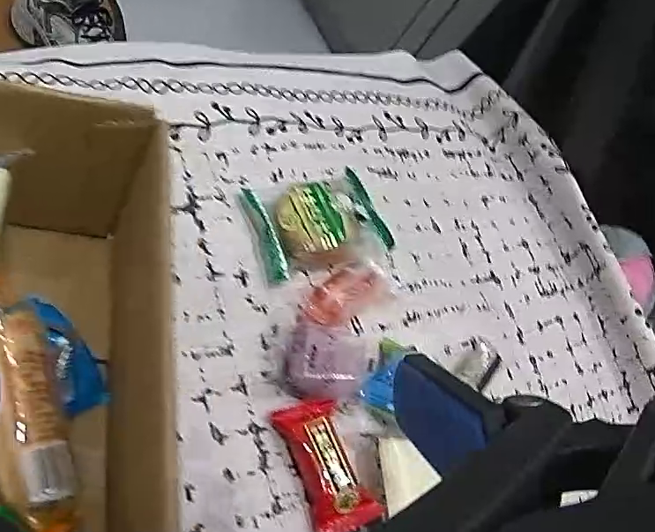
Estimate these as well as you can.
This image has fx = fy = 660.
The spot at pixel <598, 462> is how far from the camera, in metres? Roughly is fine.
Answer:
approximately 0.09 metres
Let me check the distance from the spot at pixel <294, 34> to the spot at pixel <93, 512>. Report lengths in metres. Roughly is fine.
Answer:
approximately 1.25 metres
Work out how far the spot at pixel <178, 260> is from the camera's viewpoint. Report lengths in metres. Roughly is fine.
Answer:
approximately 0.34 metres
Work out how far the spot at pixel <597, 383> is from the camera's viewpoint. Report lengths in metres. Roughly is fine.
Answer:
approximately 0.45 metres
